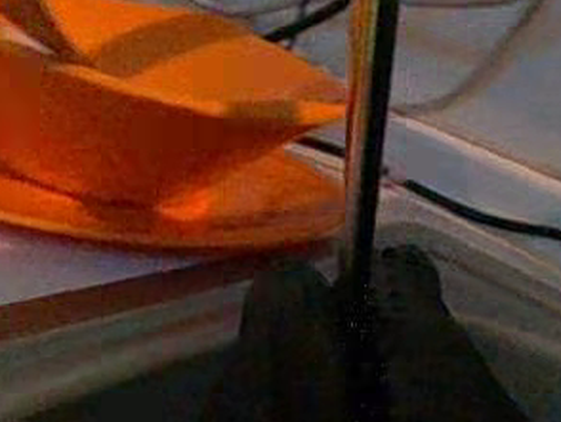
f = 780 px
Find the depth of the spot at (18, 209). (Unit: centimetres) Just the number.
24.8
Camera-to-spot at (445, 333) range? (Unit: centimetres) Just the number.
8.0
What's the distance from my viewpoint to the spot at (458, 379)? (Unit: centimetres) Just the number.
7.2
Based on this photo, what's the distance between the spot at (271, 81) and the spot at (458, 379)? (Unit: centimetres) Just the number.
29.9
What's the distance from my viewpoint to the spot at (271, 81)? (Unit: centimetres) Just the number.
36.0
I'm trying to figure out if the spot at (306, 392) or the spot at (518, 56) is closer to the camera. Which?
spot at (306, 392)
